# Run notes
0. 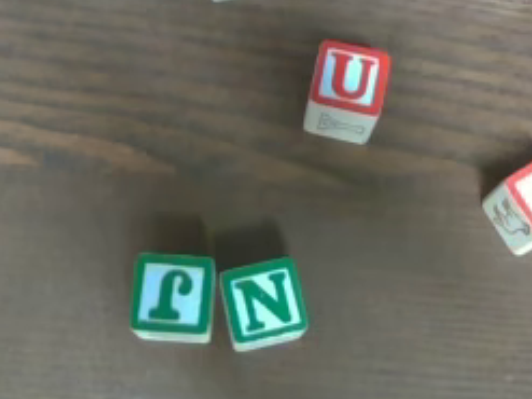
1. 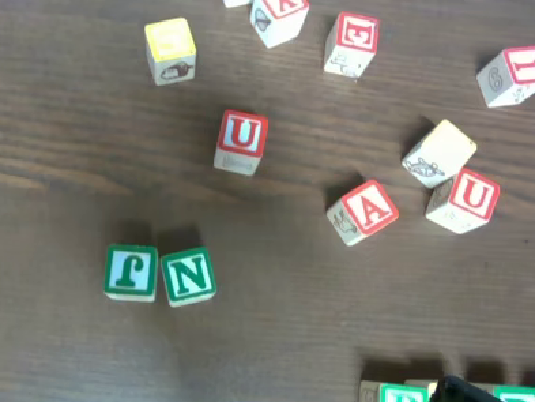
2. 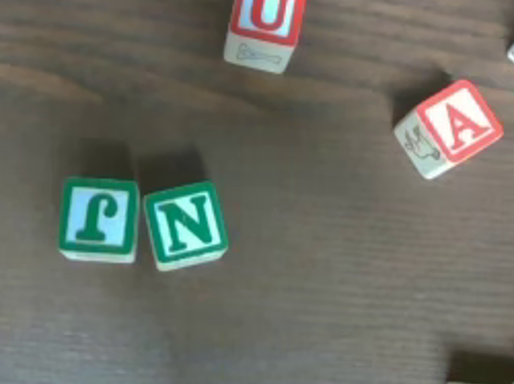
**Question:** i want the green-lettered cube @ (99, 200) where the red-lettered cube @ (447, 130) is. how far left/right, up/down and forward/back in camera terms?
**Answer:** right by 0.145m / up by 0.029m / forward by 0.018m

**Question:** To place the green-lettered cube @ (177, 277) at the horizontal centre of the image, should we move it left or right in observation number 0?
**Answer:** right

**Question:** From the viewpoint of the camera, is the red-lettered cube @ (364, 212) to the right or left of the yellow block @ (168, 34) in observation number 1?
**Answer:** right

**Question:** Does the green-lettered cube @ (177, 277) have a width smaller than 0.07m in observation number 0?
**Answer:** yes

